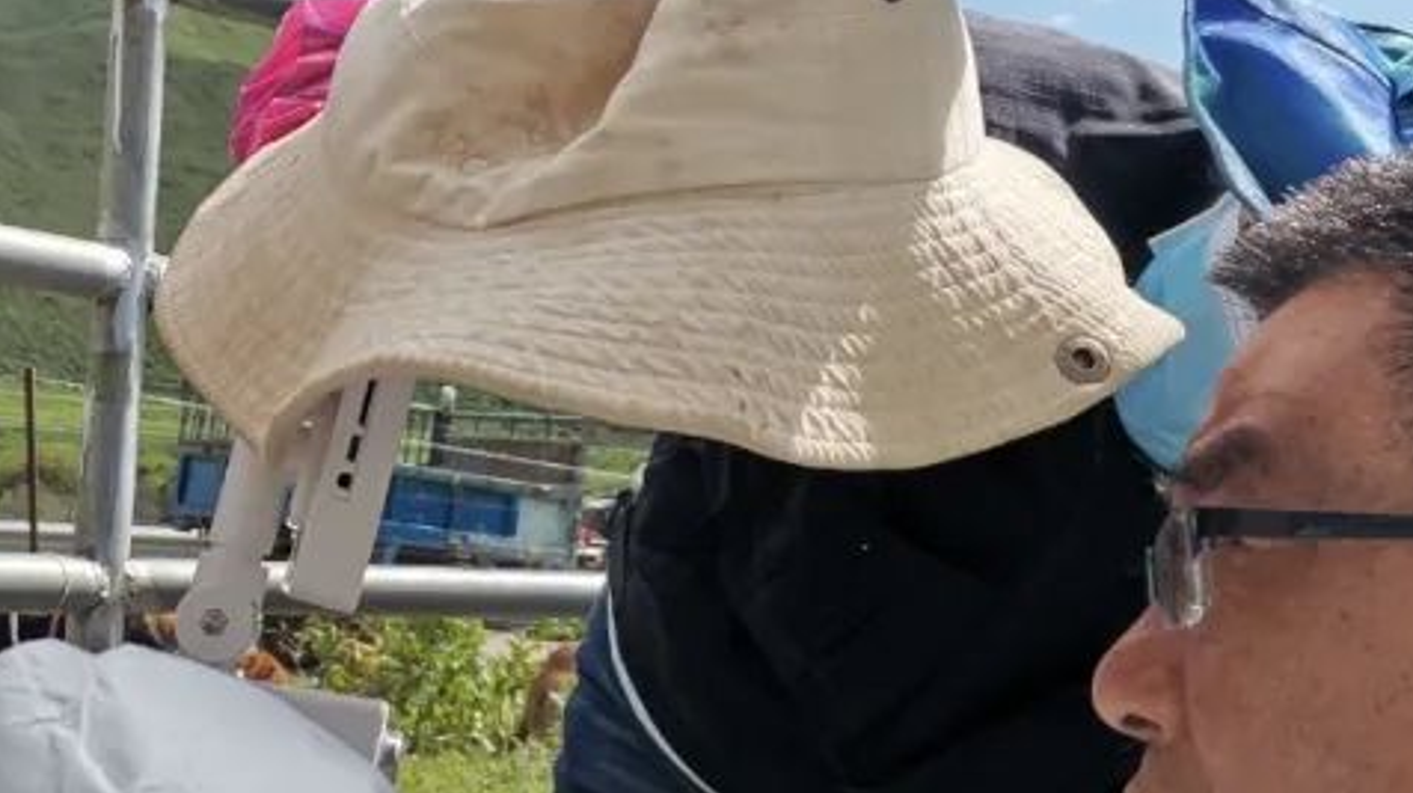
| range to the beige bucket hat at (666, 203) | 837 mm. |
| lens-to-blue surgical face mask at (1194, 346) distance | 1067 mm. |
| point (752, 40) / the blue surgical face mask at (1194, 346) distance | 275 mm. |
